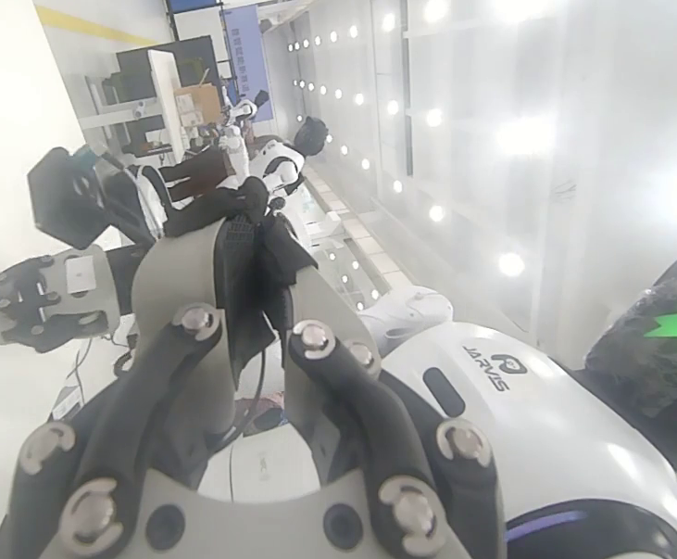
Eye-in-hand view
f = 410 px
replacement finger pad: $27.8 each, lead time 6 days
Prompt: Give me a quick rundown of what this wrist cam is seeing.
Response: A grey and black gripper fills the foreground, with a glossy white robot body beside it on the right. Behind them is a bright indoor space, seen tilted, with rows of round lights and more white robots further back. There's also a cardboard box and a blue banner near the top left.

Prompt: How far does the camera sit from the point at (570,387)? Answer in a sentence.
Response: The z-distance from the camera to the point at (570,387) is 52.1 cm.

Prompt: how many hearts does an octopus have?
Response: Three hearts

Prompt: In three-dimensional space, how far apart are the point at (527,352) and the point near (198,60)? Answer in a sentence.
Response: Measured point to point, the point at (527,352) and the point near (198,60) are 321.0 cm apart.

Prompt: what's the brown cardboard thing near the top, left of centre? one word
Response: Box

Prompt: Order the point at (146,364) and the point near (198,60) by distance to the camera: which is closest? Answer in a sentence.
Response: Looking at the point at (146,364) and the point near (198,60), what sits nearer the lens is the point at (146,364).

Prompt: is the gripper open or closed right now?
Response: Looks closed, fingertips together

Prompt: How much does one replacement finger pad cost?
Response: One replacement finger pad costs $27.8.

